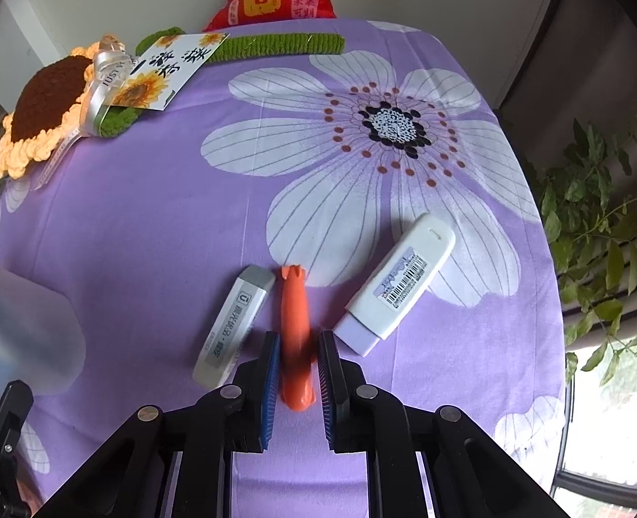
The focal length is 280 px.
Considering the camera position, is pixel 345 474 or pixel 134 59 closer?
pixel 345 474

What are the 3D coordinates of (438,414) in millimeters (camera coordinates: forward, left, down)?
(65, -35, 44)

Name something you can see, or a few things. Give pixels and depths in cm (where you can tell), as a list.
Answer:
- orange carrot-shaped eraser [292,302]: 12.6 cm
- green crochet strip [277,43]: 19.2 cm
- sunflower card [169,69]: 16.8 cm
- leafy plant [593,240]
- white barcoded stick [398,286]: 12.0 cm
- grey eraser [234,325]: 11.9 cm

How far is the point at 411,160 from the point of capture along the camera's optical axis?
164mm

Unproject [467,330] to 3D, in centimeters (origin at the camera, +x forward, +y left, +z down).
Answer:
(12.8, -8.0, 3.7)

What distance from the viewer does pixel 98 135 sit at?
157 millimetres

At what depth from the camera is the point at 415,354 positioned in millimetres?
124

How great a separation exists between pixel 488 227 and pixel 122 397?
0.790 feet

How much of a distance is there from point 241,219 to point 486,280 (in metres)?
0.14

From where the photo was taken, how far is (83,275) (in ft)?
0.44

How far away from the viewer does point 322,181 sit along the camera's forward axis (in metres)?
0.16

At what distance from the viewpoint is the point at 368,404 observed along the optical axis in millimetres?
71

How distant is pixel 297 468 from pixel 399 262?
11.0cm

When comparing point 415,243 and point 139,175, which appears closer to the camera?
point 415,243

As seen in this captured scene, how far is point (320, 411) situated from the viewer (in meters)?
0.12

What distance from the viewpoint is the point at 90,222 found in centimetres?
14.8

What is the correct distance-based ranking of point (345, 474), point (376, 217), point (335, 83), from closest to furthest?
point (345, 474)
point (376, 217)
point (335, 83)

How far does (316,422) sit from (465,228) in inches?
5.27
